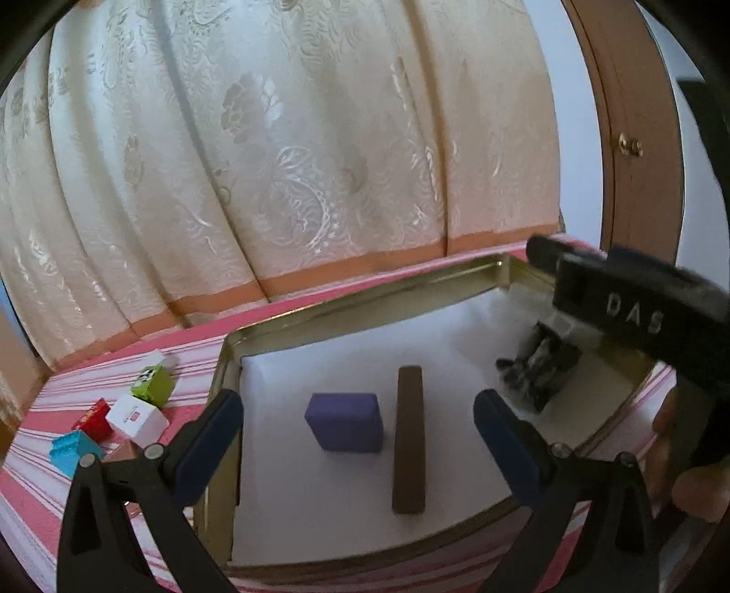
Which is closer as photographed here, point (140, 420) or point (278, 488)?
point (278, 488)

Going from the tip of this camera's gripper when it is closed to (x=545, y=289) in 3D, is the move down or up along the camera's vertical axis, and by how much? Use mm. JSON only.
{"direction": "up", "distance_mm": 55}

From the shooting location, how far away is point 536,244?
0.12 meters

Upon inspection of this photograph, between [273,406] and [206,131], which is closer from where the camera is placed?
[273,406]

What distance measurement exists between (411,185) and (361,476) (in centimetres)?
32.7

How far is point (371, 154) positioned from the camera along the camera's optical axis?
0.31 meters

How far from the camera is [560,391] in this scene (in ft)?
0.50

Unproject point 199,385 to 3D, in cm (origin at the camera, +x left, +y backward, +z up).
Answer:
(16.6, -25.4, -7.8)

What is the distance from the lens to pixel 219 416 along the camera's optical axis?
83mm

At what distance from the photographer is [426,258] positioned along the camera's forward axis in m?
0.39

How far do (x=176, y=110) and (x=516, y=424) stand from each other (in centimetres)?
41.5

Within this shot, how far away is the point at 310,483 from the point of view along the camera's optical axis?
148 mm

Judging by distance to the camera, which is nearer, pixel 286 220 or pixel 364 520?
pixel 364 520

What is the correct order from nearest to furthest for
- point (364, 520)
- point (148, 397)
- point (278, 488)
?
point (364, 520) → point (278, 488) → point (148, 397)

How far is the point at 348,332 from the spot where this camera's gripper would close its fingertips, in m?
0.13

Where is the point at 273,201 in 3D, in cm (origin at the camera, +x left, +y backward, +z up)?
(10.2, -31.3, 13.5)

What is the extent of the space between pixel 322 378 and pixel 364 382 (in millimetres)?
35

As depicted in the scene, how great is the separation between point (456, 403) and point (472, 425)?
2.2cm

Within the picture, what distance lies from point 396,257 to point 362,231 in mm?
62

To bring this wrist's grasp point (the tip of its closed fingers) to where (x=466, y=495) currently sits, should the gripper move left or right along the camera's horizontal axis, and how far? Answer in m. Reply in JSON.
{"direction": "right", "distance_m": 0.061}

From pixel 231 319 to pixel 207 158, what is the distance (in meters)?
0.22

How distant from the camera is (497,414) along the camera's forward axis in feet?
0.27

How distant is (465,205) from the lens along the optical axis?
0.35 metres

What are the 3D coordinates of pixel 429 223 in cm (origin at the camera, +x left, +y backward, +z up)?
(-10.0, -36.0, 12.1)

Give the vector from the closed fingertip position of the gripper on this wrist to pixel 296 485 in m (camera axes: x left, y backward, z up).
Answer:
(0.038, -0.016, -0.074)

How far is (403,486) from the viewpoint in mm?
116

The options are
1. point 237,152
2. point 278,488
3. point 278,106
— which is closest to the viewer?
point 278,488
